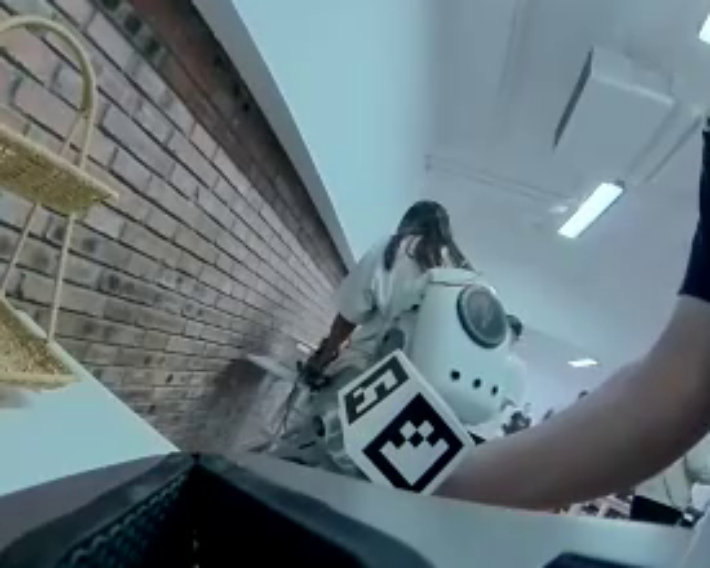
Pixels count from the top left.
Q: closest to cam between the spot at (x=300, y=127) and the spot at (x=324, y=182)?
A: the spot at (x=300, y=127)
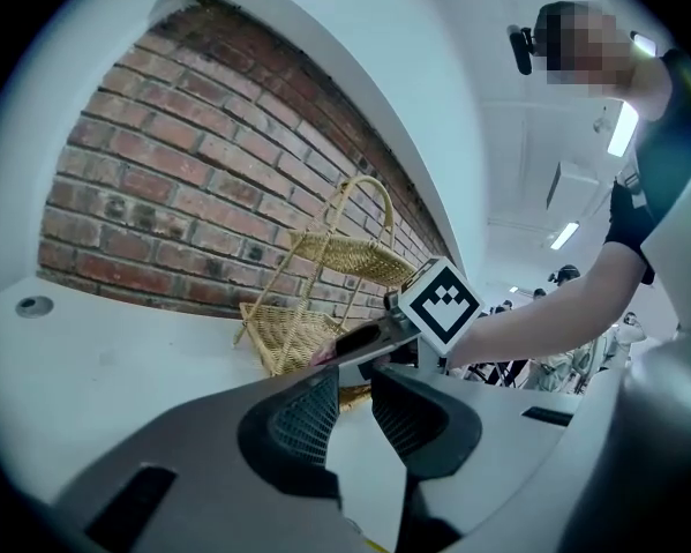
Q: closest to cam between the spot at (x=489, y=142) and the spot at (x=466, y=186)?
A: the spot at (x=466, y=186)
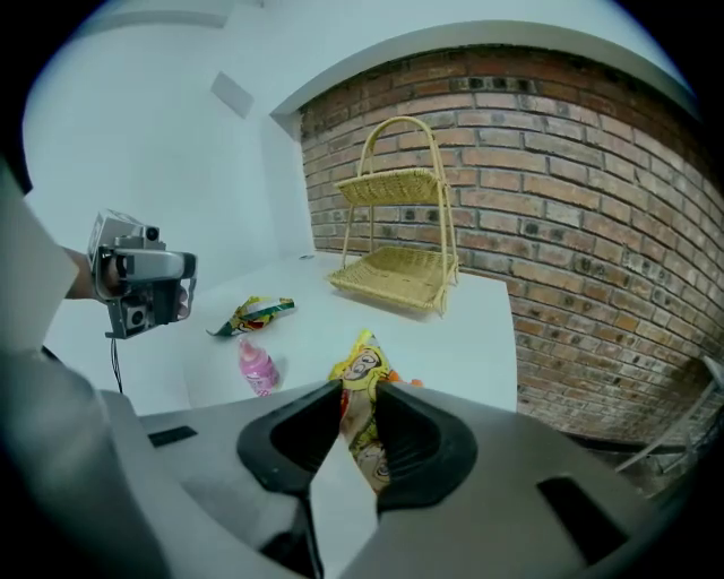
Q: closest to cam between the spot at (x=365, y=403) and the spot at (x=330, y=244)?
A: the spot at (x=365, y=403)
